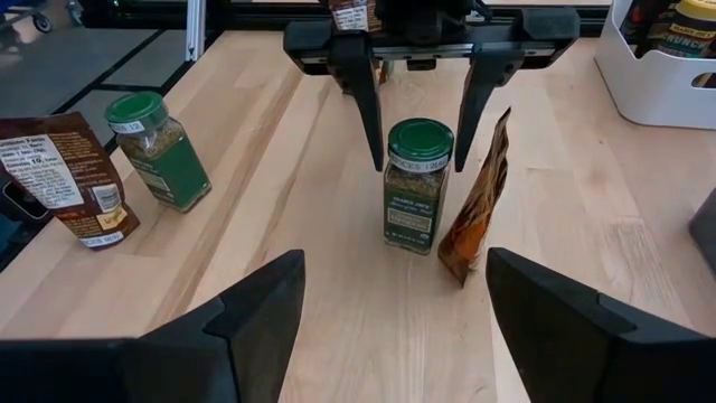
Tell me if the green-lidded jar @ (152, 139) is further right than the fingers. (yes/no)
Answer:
no
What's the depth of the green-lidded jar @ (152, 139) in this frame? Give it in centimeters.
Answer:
29.5 cm
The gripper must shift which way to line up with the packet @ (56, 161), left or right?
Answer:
left
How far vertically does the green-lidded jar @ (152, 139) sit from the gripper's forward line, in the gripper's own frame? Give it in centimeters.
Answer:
up: 0.1 cm
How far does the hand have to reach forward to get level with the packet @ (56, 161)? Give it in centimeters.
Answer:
18.0 cm
